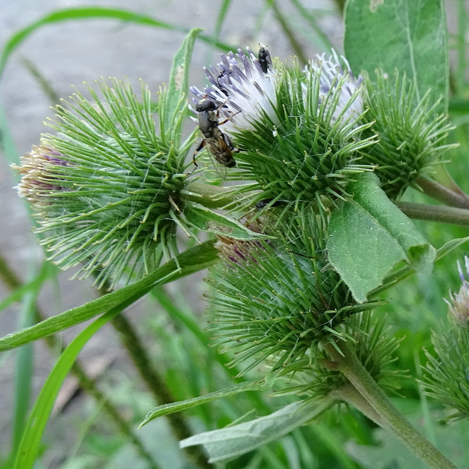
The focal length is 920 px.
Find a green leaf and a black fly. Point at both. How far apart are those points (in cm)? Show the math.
Green leaf: at (257, 431), depth ≈ 13.3 cm
Black fly: at (214, 133), depth ≈ 12.2 cm
Difference across the image ≈ 4.2 cm
Depth difference = 13.3 − 12.2 = 1.1 cm
Total distance = √(difference across the image² + depth difference²) = √(4.2² + 1.1²) = 4.3 cm
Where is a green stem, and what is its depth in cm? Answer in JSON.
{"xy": [465, 218], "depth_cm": 13.4}
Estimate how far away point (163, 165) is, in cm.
12.7
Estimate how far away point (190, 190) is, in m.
0.129
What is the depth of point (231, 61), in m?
0.127
